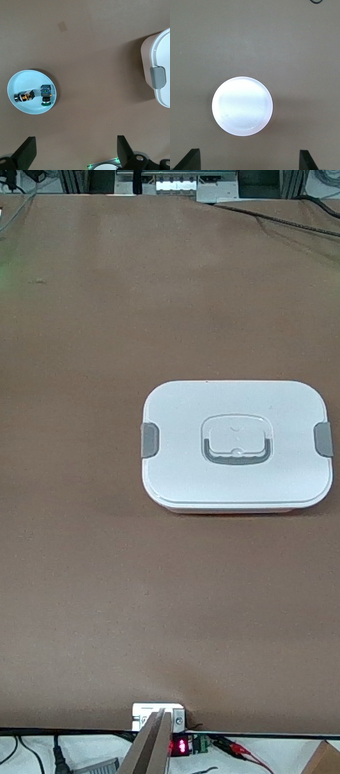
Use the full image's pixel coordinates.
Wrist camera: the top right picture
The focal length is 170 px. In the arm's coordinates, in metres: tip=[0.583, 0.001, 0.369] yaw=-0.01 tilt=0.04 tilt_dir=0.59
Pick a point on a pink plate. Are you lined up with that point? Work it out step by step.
Pink plate: pixel (242, 105)
Spot straight below the gripper: (254, 100)
Gap right in the image ≈ -0.036 m
Gap up in the image ≈ -0.016 m
Image right, in the arm's axes = (cos(yaw), sin(yaw)) = (cos(-0.01), sin(-0.01)) = (1.000, -0.010)
Image up, in the arm's axes = (-sin(yaw), cos(yaw)) = (0.010, 1.000)
Move = gap right × image right + gap up × image up = -0.036 × (1.000, -0.010) + (-0.016) × (0.010, 1.000) = (-0.036, -0.016) m
Goal = tip + move = (0.583, 0.001) + (-0.036, -0.016) = (0.547, -0.015) m
Distance to move = √((-0.036)² + (-0.016)²) = 0.039 m
Lined up (within 0.02 m)? 0.039 ≥ 0.02, so no
